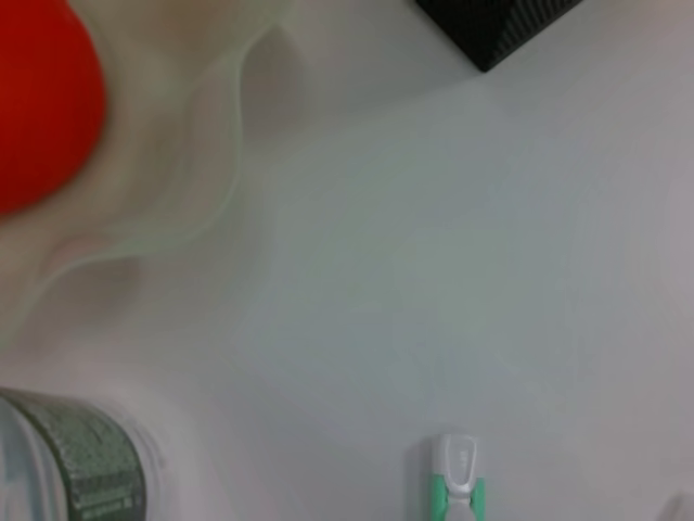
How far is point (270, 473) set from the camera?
0.205m

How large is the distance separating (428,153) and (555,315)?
70 mm

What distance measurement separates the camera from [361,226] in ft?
0.740

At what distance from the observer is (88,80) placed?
21.5 centimetres

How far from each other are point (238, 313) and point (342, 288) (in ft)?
0.116

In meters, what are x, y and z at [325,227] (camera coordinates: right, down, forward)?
(-0.005, -0.012, 0.225)

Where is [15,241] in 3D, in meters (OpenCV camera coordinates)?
(-0.108, -0.007, 0.222)

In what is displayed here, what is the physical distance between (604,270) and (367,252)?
0.259 ft

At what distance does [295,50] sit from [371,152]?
0.048 m

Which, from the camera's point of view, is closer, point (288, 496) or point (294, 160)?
point (288, 496)

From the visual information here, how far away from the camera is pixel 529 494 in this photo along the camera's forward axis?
0.668 ft

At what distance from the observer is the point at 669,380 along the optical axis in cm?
21.2

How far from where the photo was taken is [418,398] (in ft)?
0.692

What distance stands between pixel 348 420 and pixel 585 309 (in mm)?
85

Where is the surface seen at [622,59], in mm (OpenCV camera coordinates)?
(102, -74, 241)

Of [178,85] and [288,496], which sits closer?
[288,496]

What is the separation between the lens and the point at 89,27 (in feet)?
0.797

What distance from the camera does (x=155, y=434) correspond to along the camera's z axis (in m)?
0.209

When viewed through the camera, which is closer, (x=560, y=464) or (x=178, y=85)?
(x=560, y=464)

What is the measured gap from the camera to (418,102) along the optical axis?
237mm

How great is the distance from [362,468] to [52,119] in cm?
14.2
